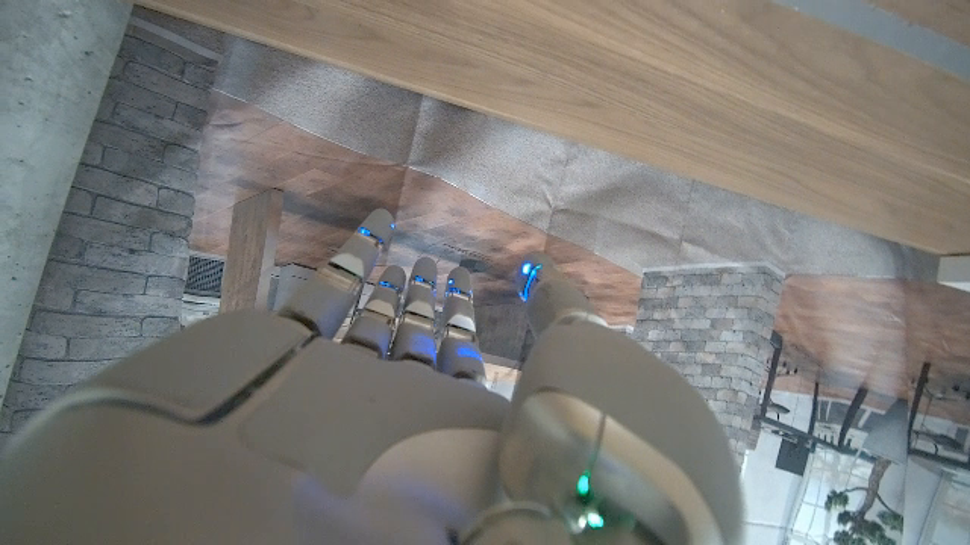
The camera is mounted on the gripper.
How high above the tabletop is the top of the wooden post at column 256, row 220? 28.9 centimetres
